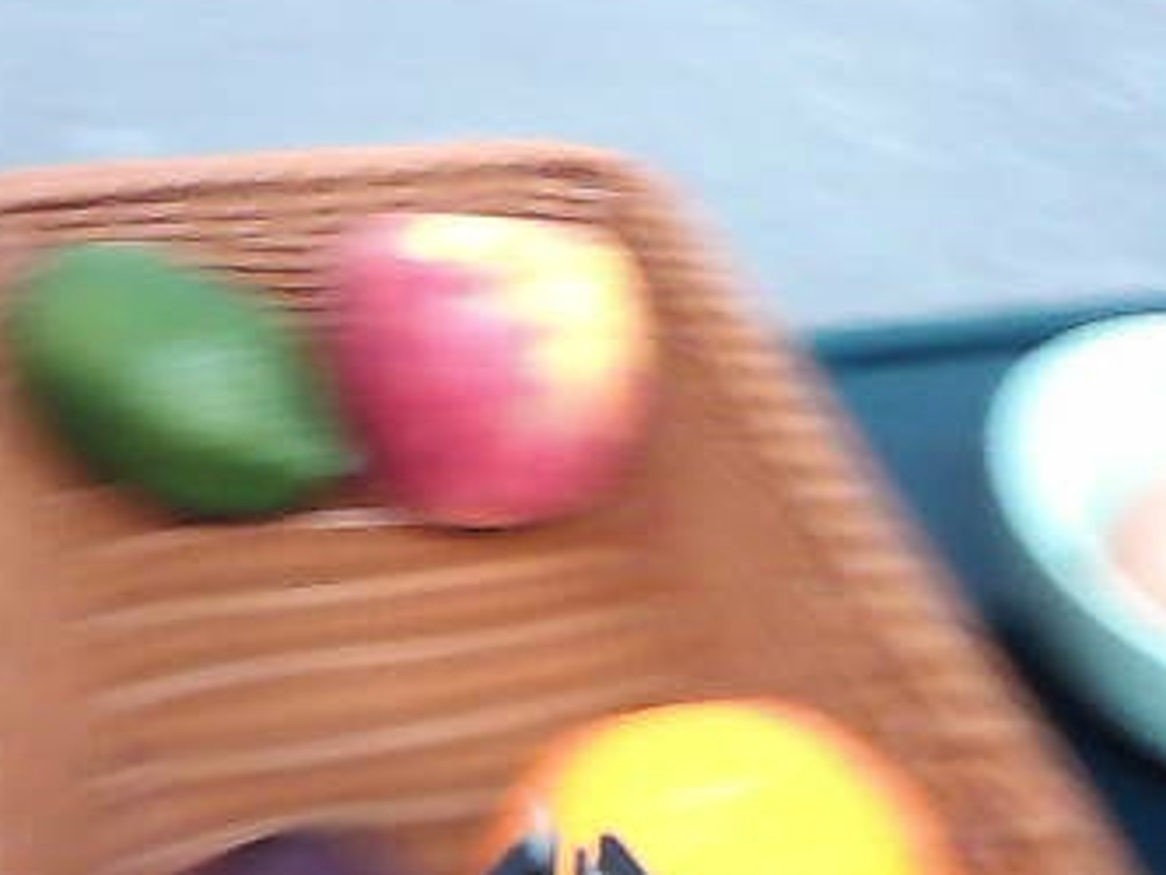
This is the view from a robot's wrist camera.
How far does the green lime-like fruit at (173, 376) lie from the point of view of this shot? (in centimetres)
35.2 centimetres
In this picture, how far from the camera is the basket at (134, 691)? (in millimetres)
344 millimetres
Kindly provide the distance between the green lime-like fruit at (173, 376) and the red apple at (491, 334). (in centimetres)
7.2 centimetres
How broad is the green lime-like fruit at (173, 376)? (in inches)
2.0 inches
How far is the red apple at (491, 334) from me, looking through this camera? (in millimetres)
345 millimetres
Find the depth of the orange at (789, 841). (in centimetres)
26.1 centimetres
